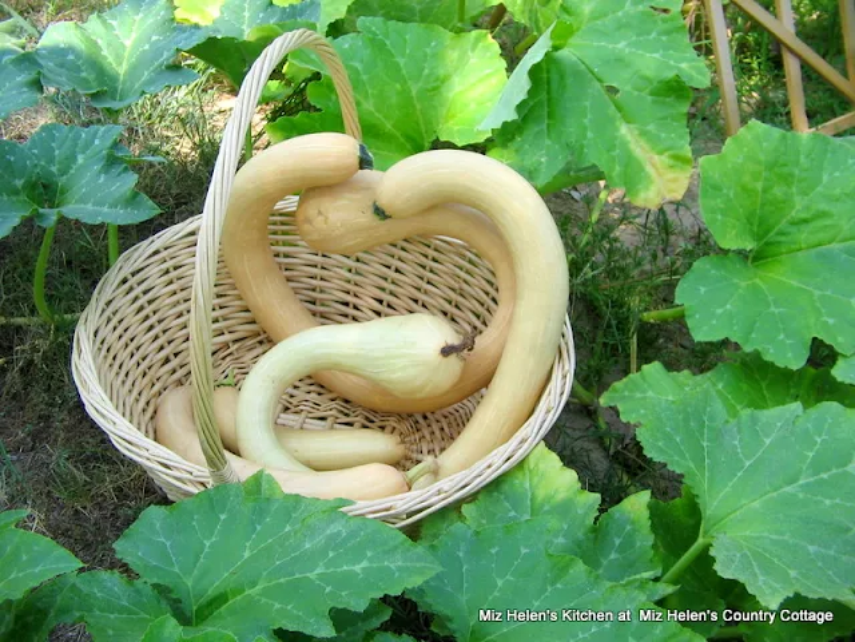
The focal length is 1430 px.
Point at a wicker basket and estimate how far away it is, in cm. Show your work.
Position in the image: (221, 335)
Edge pixels: (92, 302), (573, 367)
Size in the image = sqrt((573 - 92)^2 + (367 - 302)^2) = 485 px
Physical size: about 46.7 cm
Depth = focal length * physical size / size in the image = 1430 * 46.7 / 485 = 137.7 cm
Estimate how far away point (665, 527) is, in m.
1.218
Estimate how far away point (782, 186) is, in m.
1.359
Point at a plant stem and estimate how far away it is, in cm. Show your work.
Position in the image: (43, 276)
Edge pixels: (42, 317), (47, 228)
Size in the image = sqrt((47 - 42)^2 + (317 - 228)^2) = 89 px
Physical size: about 8.7 cm
Depth = focal length * physical size / size in the image = 1430 * 8.7 / 89 = 139.8 cm
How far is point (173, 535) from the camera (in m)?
1.069
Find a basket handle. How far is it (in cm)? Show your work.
Position in the image: (218, 218)
Edge pixels: (214, 483), (290, 34)
Size in the image = sqrt((290 - 214)^2 + (483 - 34)^2) = 455 px
Physical size: about 36.1 cm
Depth = focal length * physical size / size in the image = 1430 * 36.1 / 455 = 113.5 cm
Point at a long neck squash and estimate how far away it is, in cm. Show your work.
Position in the image: (528, 276)
Edge pixels: (469, 153), (523, 423)
Size in the image = sqrt((523 - 469)^2 + (423 - 153)^2) = 275 px
Physical size: about 24.5 cm
Depth = focal length * physical size / size in the image = 1430 * 24.5 / 275 = 127.4 cm
